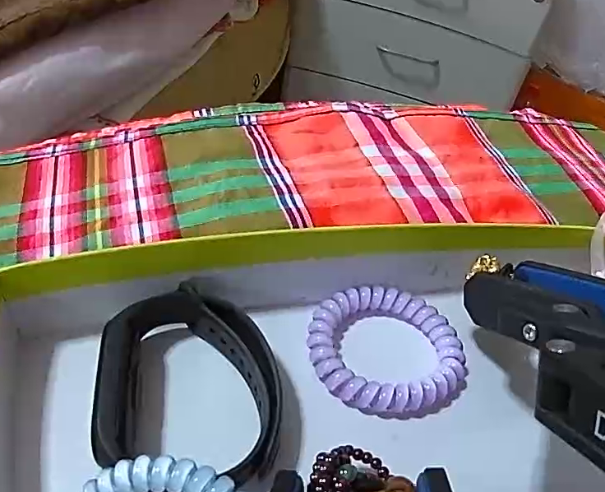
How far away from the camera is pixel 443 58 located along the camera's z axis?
0.763m

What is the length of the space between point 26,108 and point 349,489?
38.6 centimetres

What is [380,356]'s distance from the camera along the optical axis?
16.5 centimetres

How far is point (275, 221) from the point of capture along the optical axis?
0.200 meters

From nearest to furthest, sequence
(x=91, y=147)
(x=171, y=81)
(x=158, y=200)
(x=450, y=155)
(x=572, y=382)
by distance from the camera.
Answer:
(x=572, y=382), (x=158, y=200), (x=91, y=147), (x=450, y=155), (x=171, y=81)

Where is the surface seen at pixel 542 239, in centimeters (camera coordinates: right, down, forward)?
(9.6, -0.6, 18.9)

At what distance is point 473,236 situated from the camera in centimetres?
17.9

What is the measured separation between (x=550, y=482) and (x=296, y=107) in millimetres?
224

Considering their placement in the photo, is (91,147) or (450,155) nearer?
(91,147)

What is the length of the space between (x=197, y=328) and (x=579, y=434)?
0.380 ft

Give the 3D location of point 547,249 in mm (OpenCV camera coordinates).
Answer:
(100, -2, 193)

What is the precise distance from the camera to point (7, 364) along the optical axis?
0.134m

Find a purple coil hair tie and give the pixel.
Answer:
(385, 351)

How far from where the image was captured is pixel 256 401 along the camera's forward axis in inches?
5.50

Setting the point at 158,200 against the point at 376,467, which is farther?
the point at 158,200

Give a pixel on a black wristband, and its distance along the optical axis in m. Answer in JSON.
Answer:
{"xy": [185, 382], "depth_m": 0.149}

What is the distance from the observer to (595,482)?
14.0 cm

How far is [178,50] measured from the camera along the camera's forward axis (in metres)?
0.523

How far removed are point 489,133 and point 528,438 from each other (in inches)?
7.93
